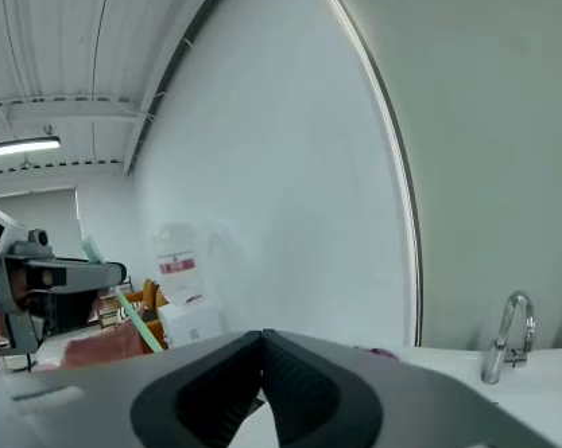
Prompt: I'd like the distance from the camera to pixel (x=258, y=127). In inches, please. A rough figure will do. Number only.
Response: 33

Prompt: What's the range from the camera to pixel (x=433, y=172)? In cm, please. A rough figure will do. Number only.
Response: 55

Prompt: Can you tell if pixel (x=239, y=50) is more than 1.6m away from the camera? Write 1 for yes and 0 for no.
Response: 0

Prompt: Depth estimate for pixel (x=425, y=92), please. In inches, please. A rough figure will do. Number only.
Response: 20

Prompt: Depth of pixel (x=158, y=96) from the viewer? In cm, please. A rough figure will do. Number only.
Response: 171

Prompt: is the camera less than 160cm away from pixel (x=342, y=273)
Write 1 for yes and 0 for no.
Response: 1

